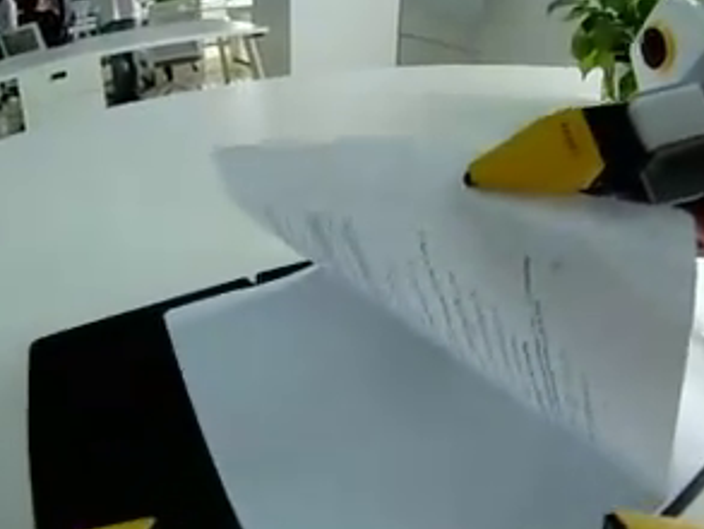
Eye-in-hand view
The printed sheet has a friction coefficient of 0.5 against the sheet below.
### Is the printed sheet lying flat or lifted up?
Lifted up

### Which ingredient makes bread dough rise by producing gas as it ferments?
Yeast

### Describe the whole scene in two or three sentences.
A yellow-tipped gripper at the upper right is by a sheet of paper with lines of dark print, which is raised over a blank white sheet. The papers rest on something flat and black on a white table. Behind the table there are more white furniture pieces and a green plant.

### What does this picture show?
It shows a robotic gripper with a yellow tip at a sheet of paper being turned on a white table.

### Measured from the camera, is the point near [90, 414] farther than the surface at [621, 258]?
yes

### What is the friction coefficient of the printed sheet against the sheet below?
The friction coefficient is 0.5.

